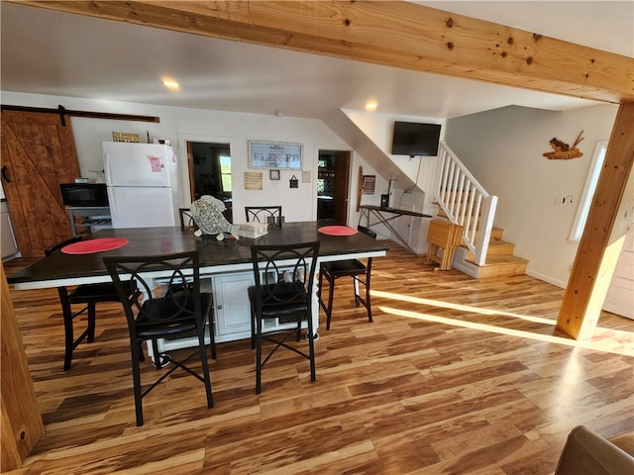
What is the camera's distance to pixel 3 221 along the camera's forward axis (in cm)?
353

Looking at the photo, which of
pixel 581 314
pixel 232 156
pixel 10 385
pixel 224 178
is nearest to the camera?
pixel 10 385

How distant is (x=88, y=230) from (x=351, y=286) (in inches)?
153

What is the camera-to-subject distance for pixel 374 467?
4.17ft

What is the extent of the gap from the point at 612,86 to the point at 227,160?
20.6 feet

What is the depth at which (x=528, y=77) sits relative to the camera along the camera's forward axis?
5.03 ft

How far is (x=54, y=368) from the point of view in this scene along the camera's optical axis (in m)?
1.83

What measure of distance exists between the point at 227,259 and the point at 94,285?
3.40 feet

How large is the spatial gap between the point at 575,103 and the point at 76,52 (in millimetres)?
5129

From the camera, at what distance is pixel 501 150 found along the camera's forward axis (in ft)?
13.6

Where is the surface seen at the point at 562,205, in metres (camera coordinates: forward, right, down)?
(3.42, 3.32, -0.44)

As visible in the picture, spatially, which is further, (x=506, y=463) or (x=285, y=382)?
(x=285, y=382)

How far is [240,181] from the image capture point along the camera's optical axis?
438 cm

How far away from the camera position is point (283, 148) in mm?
4469

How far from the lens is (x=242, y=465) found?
4.14ft

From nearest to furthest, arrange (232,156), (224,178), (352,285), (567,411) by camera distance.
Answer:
(567,411) < (352,285) < (232,156) < (224,178)

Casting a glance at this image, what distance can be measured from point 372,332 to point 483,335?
1.04 m

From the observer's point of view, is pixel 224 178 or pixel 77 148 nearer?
pixel 77 148

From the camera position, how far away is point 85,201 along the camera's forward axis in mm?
3502

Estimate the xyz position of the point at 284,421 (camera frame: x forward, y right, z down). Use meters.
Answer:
(1.49, -0.19, 1.09)

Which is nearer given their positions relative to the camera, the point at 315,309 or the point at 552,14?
the point at 552,14

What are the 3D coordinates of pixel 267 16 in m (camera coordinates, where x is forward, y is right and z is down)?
(1.07, -0.21, -0.94)

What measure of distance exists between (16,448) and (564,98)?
5225 mm
